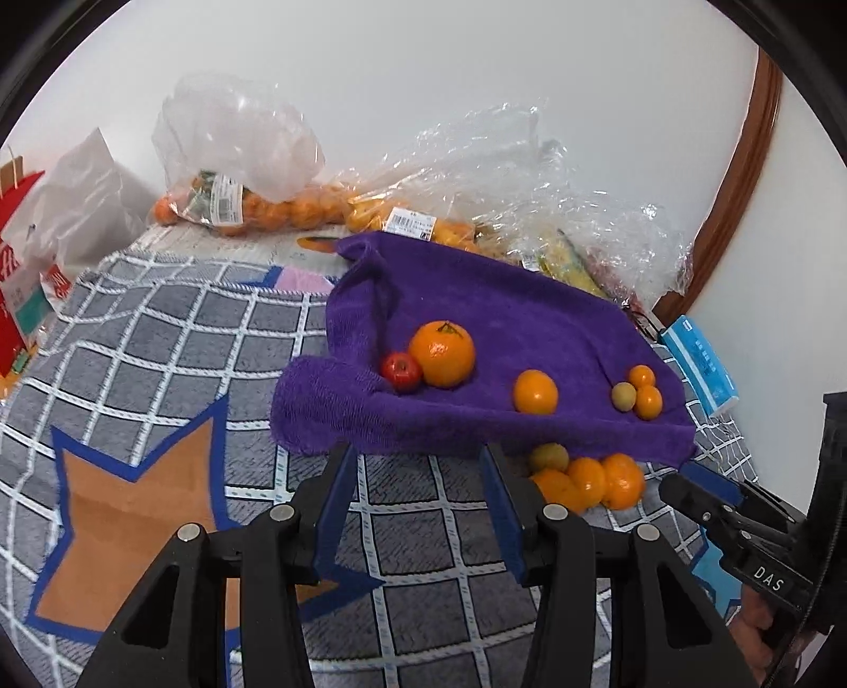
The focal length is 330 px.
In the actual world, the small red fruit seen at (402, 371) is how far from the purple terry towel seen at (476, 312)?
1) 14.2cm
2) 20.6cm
1

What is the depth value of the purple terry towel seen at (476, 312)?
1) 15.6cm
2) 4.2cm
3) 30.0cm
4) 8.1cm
3

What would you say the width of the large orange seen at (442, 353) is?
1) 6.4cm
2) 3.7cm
2

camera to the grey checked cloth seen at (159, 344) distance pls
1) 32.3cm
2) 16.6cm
2

